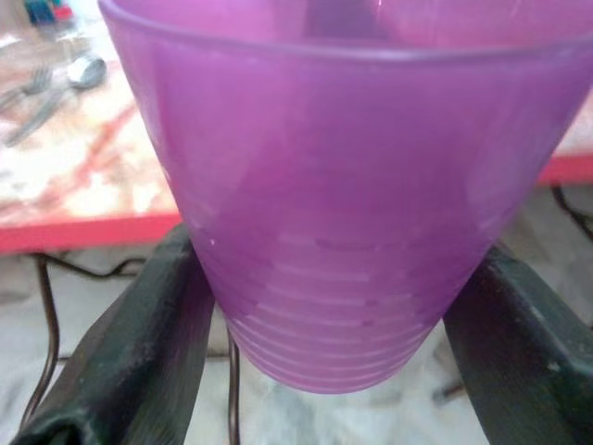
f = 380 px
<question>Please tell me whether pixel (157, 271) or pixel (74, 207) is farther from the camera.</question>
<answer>pixel (74, 207)</answer>
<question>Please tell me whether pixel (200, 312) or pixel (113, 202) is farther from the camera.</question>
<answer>pixel (113, 202)</answer>
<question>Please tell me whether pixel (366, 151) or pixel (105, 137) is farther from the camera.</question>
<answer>pixel (105, 137)</answer>
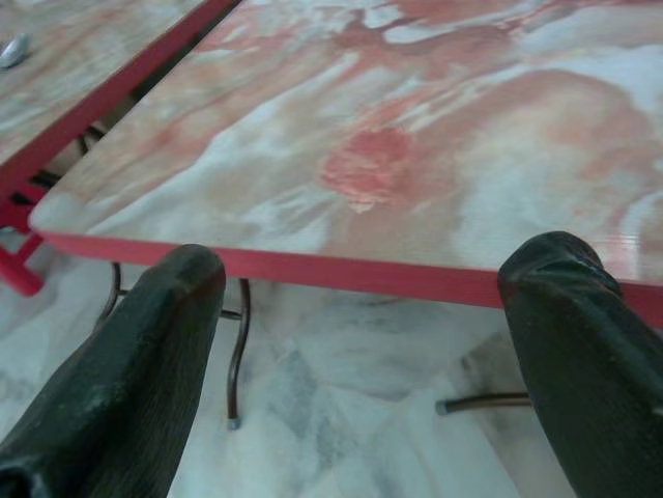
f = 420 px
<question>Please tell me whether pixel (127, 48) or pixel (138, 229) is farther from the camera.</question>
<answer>pixel (127, 48)</answer>
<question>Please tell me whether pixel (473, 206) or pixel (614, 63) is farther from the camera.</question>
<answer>pixel (614, 63)</answer>
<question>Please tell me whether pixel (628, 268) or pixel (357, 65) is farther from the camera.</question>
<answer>pixel (357, 65)</answer>
